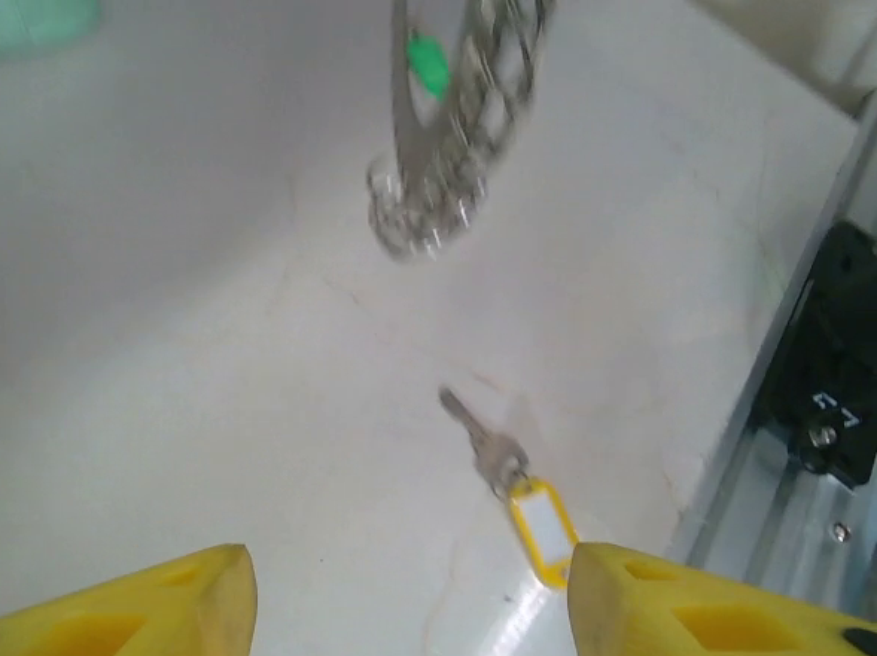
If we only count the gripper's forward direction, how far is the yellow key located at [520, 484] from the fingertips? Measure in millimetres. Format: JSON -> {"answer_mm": 147}
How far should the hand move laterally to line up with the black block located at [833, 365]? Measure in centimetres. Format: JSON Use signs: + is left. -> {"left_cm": -24.9}
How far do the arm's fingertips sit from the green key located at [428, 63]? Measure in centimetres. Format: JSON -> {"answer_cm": 35.3}
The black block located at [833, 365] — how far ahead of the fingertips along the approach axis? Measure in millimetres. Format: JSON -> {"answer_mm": 236}
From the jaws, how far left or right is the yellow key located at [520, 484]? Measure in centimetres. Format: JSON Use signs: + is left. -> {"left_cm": -5.2}
